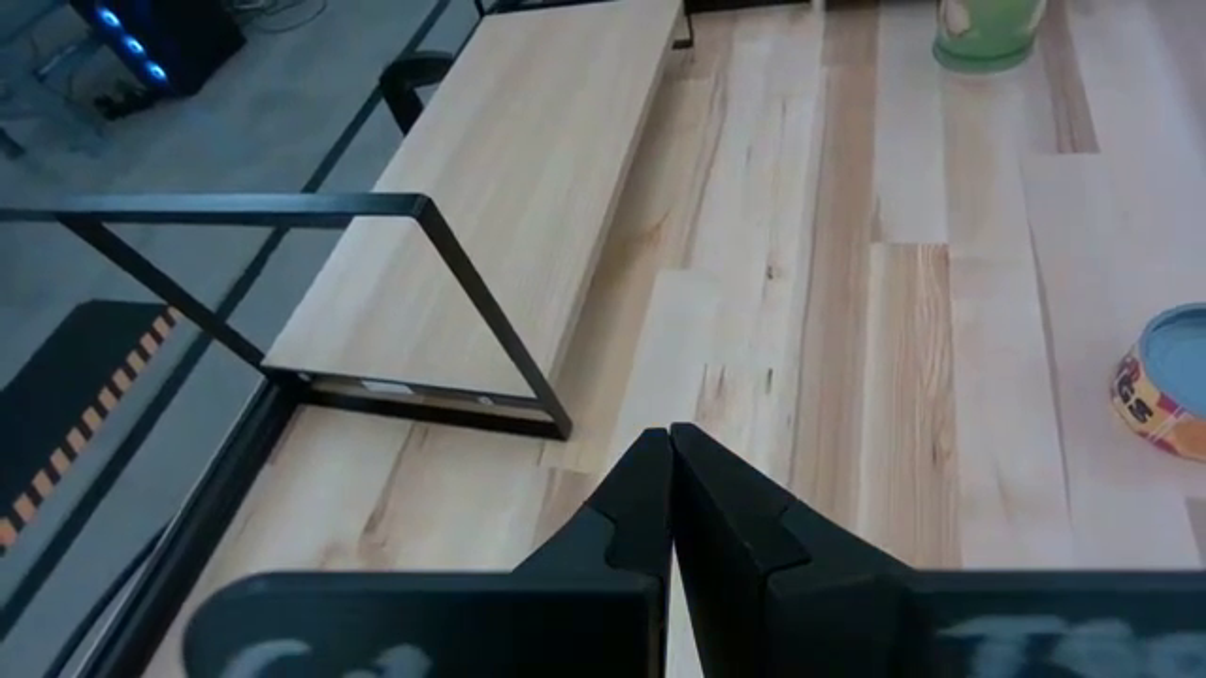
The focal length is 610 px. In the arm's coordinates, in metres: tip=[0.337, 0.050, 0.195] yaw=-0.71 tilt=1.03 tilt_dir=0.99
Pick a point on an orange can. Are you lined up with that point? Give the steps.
Orange can: pixel (1157, 385)
Spot straight below the gripper: (734, 671)
Gap right in the image: about 0.196 m
Gap up in the image: about 0.096 m
Image right, in the arm's axes = (cos(yaw), sin(yaw)) = (cos(-0.71), sin(-0.71)) = (0.758, -0.652)
Image up, in the arm's axes = (-sin(yaw), cos(yaw)) = (0.652, 0.758)
Move = gap right * image right + gap up * image up = 0.196 * (0.758, -0.652) + 0.096 * (0.652, 0.758) = (0.211, -0.055) m
Goal = tip + move = (0.337, 0.050) + (0.211, -0.055) = (0.548, -0.005) m
Length of the move = sqrt(0.211^2 + (-0.055)^2) = 0.218 m
Lined up (within 0.02 m)? 0.218 >= 0.02, so no
